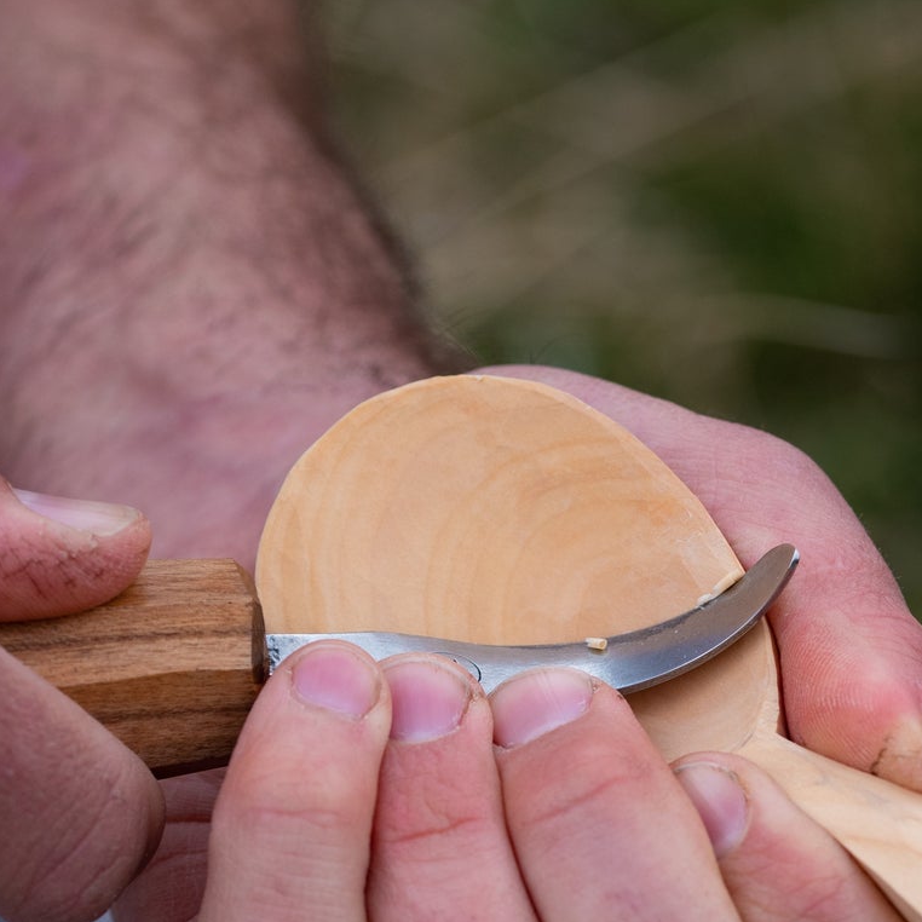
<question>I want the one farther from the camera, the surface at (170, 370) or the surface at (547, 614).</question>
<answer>The surface at (170, 370)</answer>
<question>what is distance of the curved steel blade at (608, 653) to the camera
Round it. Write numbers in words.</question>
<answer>Thirty-one centimetres</answer>
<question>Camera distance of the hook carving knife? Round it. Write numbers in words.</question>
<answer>Thirty centimetres</answer>
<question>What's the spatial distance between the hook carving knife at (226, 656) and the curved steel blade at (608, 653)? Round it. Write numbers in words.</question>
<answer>Five centimetres</answer>
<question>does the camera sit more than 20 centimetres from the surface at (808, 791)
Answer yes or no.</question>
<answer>Yes</answer>
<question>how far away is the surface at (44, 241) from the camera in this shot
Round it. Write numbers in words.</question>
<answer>Forty-two centimetres</answer>
